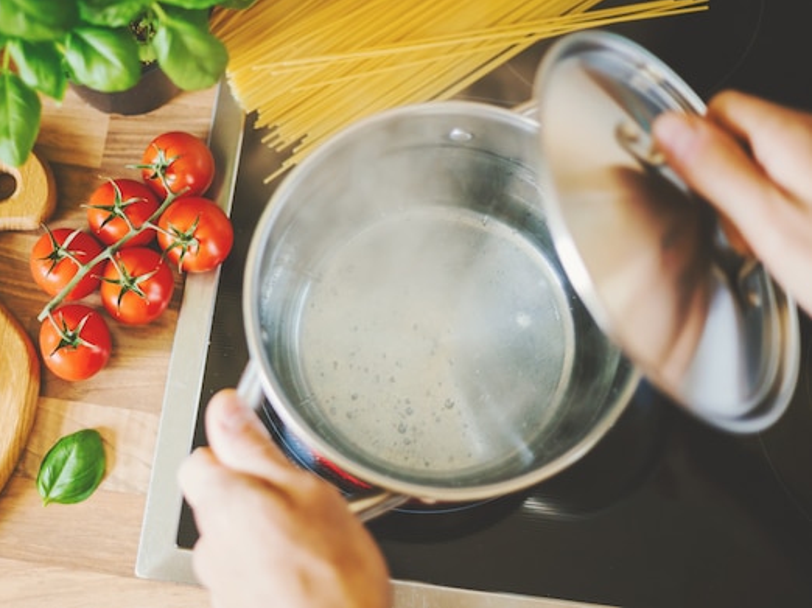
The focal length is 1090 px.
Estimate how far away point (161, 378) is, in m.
0.702
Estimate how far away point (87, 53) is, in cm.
59.1
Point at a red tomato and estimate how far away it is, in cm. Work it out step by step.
Pixel: (137, 285)
Endpoints: (126, 324), (147, 248)
Size in the image = √((147 − 126)² + (324 − 248)²) = 79 px
Actual size ≈ 4.9 cm
Distance from the camera = focal length × actual size ÷ size in the image = 1090 × 4.9 ÷ 79 = 67.6 cm
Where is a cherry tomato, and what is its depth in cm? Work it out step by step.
Pixel: (195, 234)
Endpoints: (173, 201), (218, 265)
Size in the image = √((218 − 173)² + (265 − 201)²) = 78 px
Actual size ≈ 4.9 cm
Distance from the camera = focal length × actual size ÷ size in the image = 1090 × 4.9 ÷ 78 = 68.5 cm
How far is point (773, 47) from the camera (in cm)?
74.2
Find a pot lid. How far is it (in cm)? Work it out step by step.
Pixel: (657, 240)
Endpoints: (557, 44), (753, 429)
Size in the image = √((753 − 557)² + (429 − 44)²) = 432 px
Actual size ≈ 22.2 cm
Distance from the camera = focal length × actual size ÷ size in the image = 1090 × 22.2 ÷ 432 = 56.0 cm
